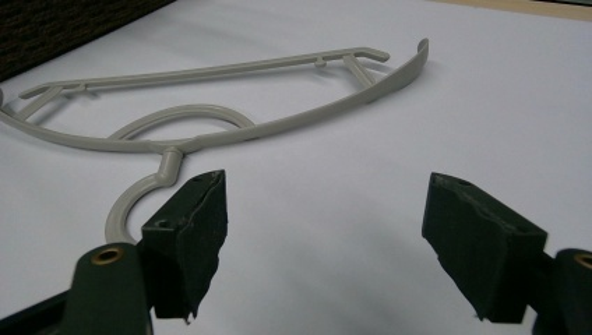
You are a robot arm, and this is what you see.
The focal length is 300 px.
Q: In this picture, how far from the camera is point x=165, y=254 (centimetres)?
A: 6.6 centimetres
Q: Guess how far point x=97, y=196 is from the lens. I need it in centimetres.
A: 21.1 centimetres
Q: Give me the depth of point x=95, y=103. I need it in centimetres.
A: 29.0 centimetres
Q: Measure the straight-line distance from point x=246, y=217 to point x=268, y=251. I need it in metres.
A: 0.028 metres
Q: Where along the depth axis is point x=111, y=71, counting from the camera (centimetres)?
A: 32.9 centimetres
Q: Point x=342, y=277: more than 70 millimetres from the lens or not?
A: yes
